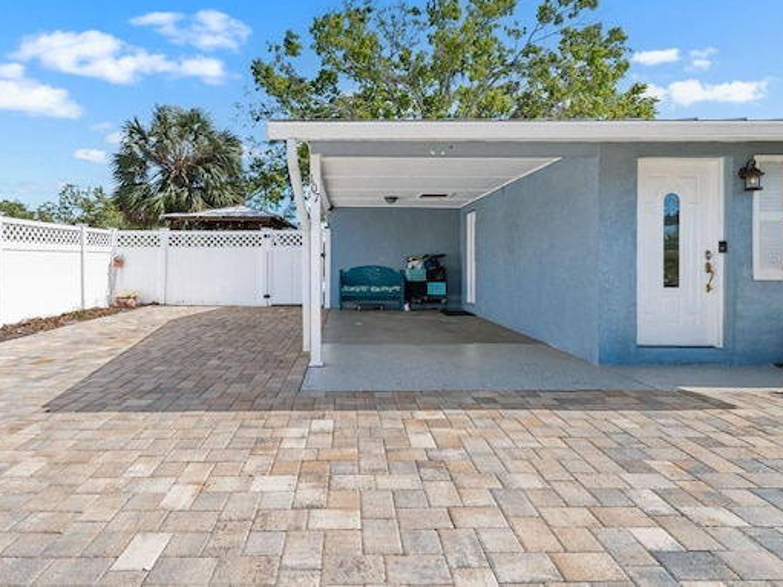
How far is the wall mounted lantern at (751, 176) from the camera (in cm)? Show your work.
Edges: (751, 157), (751, 191)
Physical size ~ 33.9 cm
Size in the image = 191 - 157 = 34 px
Focal length ~ 530 px
Depth = focal length * physical size / size in the image = 530 * 33.9 / 34 = 528.4 cm
